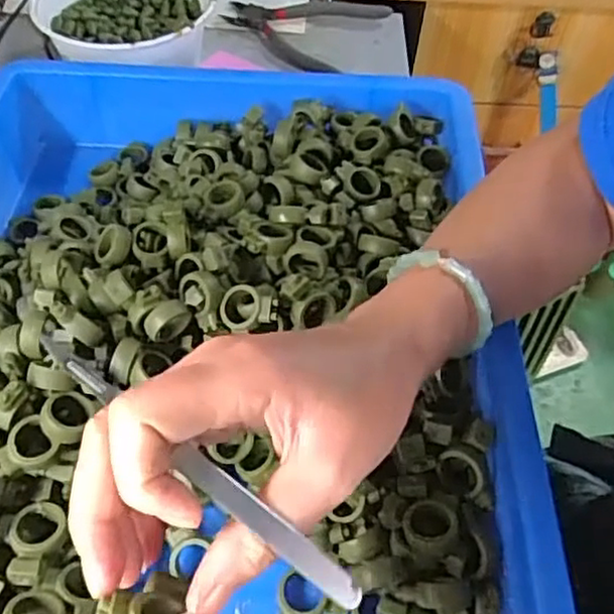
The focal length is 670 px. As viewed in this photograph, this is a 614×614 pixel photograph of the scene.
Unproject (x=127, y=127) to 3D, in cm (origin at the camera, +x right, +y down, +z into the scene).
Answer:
(-15.6, -15.6, 56.5)

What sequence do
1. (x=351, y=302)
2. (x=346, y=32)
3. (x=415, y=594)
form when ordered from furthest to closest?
(x=346, y=32), (x=351, y=302), (x=415, y=594)

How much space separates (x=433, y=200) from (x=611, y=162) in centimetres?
13.3

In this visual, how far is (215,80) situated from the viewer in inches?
20.52

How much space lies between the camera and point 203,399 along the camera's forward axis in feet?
0.726

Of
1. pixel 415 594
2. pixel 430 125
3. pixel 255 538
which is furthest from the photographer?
pixel 430 125

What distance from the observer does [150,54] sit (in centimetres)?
56.4

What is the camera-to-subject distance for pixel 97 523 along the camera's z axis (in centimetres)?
22.6

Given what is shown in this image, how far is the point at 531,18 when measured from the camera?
82.0cm

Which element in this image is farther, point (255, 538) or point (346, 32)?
point (346, 32)

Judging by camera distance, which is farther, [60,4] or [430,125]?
[60,4]

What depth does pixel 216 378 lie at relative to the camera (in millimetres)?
226

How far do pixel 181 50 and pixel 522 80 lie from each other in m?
0.516

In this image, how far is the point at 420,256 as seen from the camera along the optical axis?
0.322m

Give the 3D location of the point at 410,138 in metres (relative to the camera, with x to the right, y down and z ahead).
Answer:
(0.080, -0.131, 0.510)

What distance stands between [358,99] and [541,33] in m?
0.429

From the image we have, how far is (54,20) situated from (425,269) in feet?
1.614

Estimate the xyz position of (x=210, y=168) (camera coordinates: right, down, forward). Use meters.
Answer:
(-0.073, -0.104, 0.493)

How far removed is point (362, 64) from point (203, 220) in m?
0.373

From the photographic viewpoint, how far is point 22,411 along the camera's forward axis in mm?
344

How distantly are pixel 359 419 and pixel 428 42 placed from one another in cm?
70.3

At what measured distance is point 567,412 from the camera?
1.317m

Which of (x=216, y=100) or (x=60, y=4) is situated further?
(x=60, y=4)
